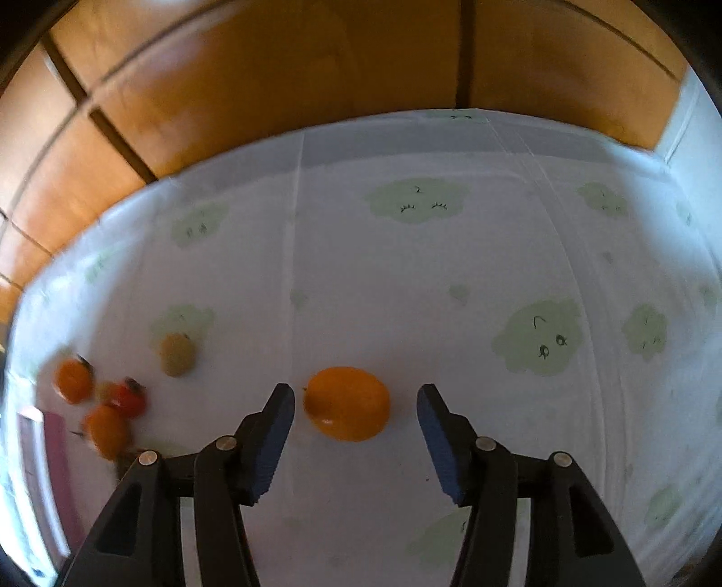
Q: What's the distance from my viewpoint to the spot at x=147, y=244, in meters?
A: Approximately 0.200 meters.
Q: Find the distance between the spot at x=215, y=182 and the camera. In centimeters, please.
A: I'd say 21.1 centimeters.
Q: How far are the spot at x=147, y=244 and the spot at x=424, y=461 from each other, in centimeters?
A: Approximately 27.9 centimeters.
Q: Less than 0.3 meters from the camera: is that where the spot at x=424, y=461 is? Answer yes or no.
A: Yes
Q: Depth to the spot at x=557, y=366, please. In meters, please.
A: It's roughly 0.122 meters from the lens.
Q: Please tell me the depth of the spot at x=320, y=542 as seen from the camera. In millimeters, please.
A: Depth: 108 millimeters.
